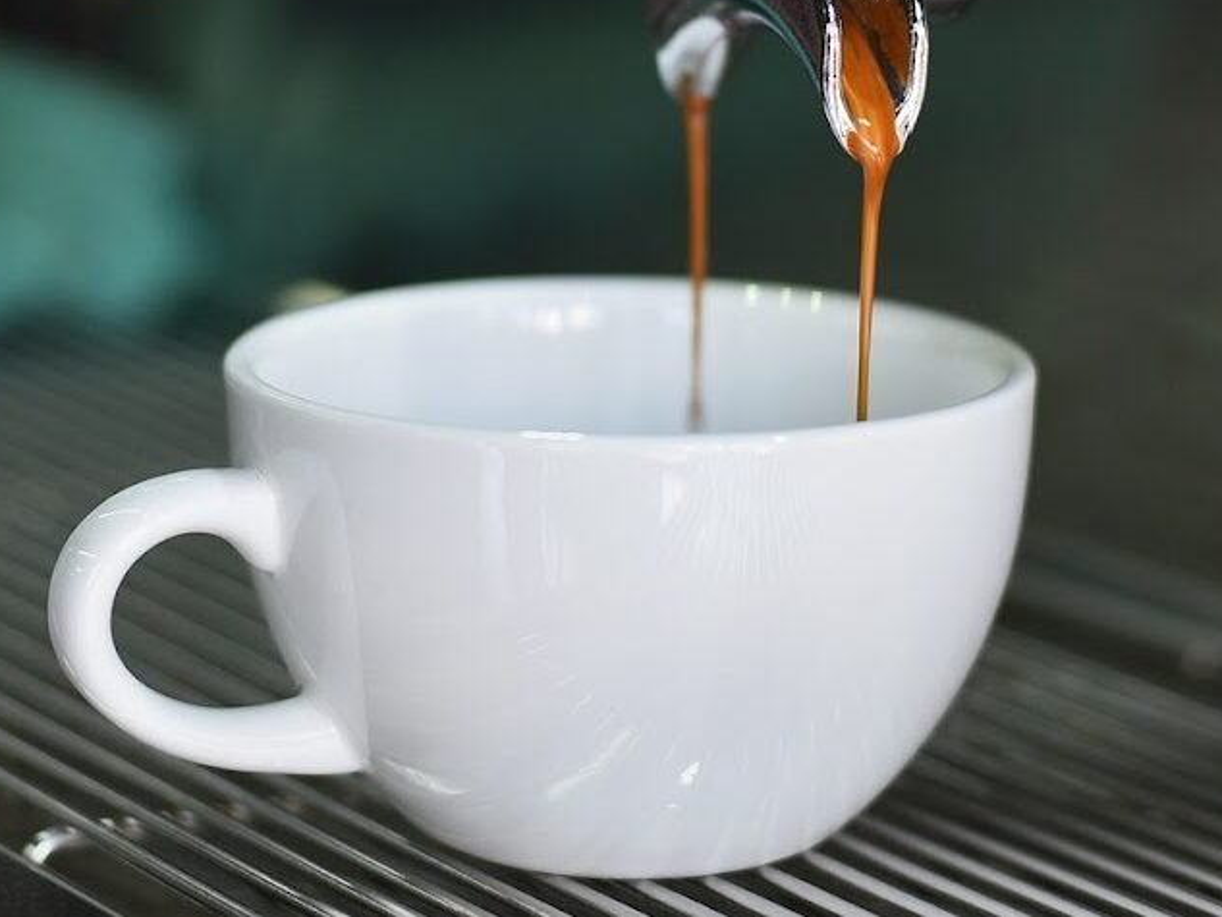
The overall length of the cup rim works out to 91 mm.
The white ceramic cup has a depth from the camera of 489 mm.
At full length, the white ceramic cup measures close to 104 mm.
